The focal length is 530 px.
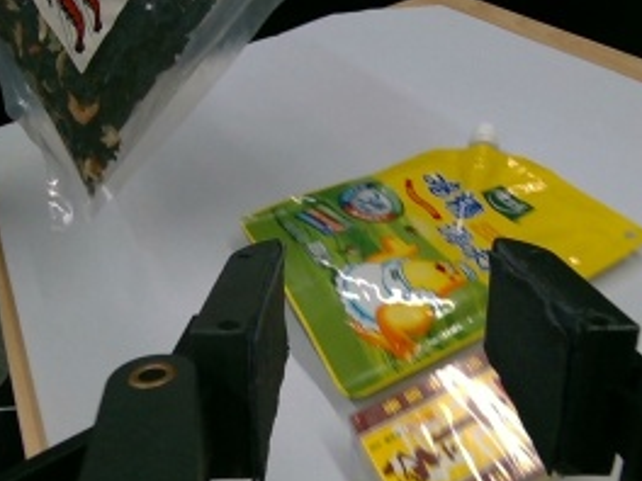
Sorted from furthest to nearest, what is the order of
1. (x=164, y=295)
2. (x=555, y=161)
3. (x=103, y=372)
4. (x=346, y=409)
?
(x=555, y=161)
(x=164, y=295)
(x=103, y=372)
(x=346, y=409)

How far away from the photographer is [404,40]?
551mm

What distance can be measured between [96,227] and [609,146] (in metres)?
0.379

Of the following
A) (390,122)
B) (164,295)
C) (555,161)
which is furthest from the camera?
(390,122)

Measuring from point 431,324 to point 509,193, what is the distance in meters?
0.126

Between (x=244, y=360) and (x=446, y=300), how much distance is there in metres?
0.218

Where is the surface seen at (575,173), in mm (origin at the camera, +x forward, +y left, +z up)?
(364, -179, 47)

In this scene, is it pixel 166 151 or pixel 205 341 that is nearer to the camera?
pixel 205 341

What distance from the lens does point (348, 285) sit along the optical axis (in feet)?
0.925

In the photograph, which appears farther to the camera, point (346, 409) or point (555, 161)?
point (555, 161)

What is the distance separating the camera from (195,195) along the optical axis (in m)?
0.398

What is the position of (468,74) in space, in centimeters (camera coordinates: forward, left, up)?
(48.5, -13.6, 15.4)

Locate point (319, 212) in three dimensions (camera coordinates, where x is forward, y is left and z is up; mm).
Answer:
(332, 1, 17)

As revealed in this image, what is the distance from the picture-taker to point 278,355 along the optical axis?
88 mm

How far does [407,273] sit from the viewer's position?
288mm

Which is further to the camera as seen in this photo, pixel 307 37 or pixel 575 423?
pixel 307 37

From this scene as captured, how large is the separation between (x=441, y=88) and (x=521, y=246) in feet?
1.331

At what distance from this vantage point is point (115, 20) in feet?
0.804

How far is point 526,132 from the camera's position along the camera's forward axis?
0.406 metres

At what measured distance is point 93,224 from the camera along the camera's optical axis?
0.386 meters

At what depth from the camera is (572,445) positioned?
74 mm

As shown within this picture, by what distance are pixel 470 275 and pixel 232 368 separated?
0.780ft

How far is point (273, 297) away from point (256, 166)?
0.340m
